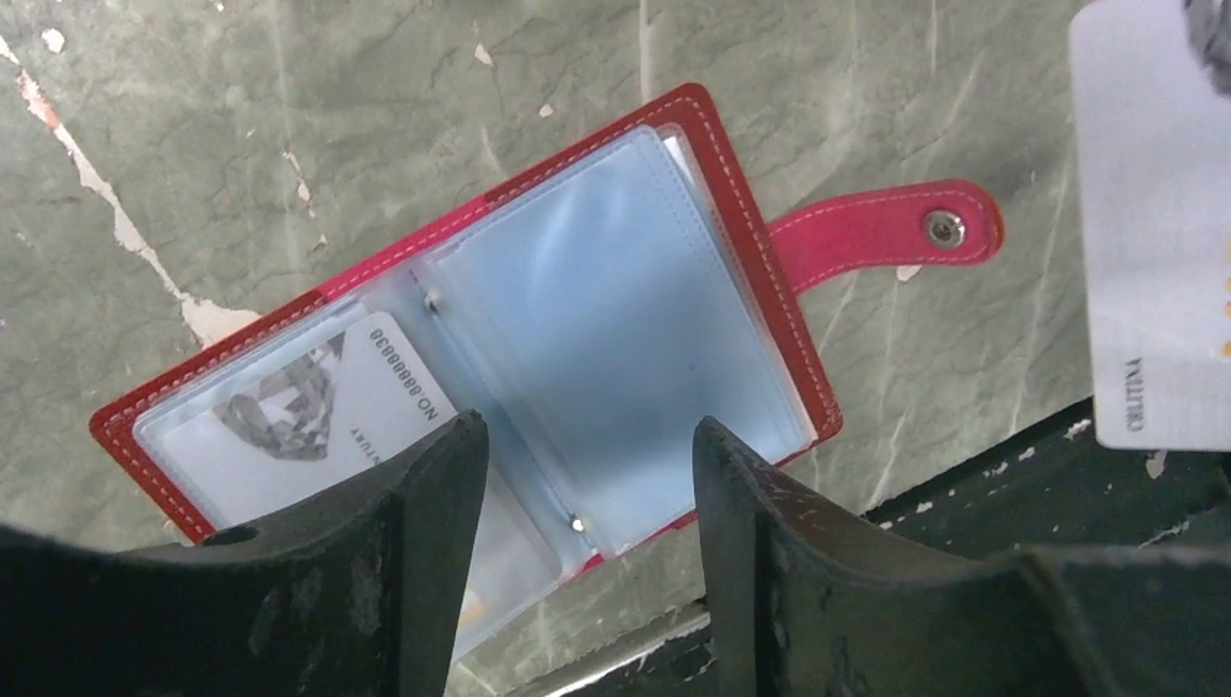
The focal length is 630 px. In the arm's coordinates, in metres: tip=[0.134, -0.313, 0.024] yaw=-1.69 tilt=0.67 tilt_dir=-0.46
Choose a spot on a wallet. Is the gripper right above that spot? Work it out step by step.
Wallet: pixel (578, 311)
Where the gripper would land: (582, 416)
Offset right in the picture ≈ -0.001 m
Offset up in the picture ≈ 0.027 m
Picture right, in the arm's axes = (cos(yaw), sin(yaw)) = (cos(-1.69), sin(-1.69)) = (-0.119, -0.993)
Picture up, in the arm's axes = (-sin(yaw), cos(yaw)) = (0.993, -0.119)
Move = offset right × picture right + offset up × picture up = -0.001 × (-0.119, -0.993) + 0.027 × (0.993, -0.119) = (0.027, -0.002) m
Target = tip + move = (0.134, -0.313) + (0.027, -0.002) = (0.161, -0.315) m
Length of the move = √(0.027² + (-0.002)²) = 0.027 m
Lined up (within 0.02 m)? 0.027 ≥ 0.02, so no
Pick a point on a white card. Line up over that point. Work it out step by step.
White card: pixel (327, 414)
Where the gripper would land: (582, 416)
Offset right in the picture ≈ -0.058 m
Offset up in the picture ≈ 0.006 m
Picture right, in the arm's axes = (cos(yaw), sin(yaw)) = (cos(-1.69), sin(-1.69)) = (-0.119, -0.993)
Picture up, in the arm's axes = (-sin(yaw), cos(yaw)) = (0.993, -0.119)
Move = offset right × picture right + offset up × picture up = -0.058 × (-0.119, -0.993) + 0.006 × (0.993, -0.119) = (0.013, 0.057) m
Target = tip + move = (0.134, -0.313) + (0.013, 0.057) = (0.147, -0.256) m
Length of the move = √(0.013² + 0.057²) = 0.058 m
Lined up to begin with (within 0.02 m)? 0.058 ≥ 0.02, so no
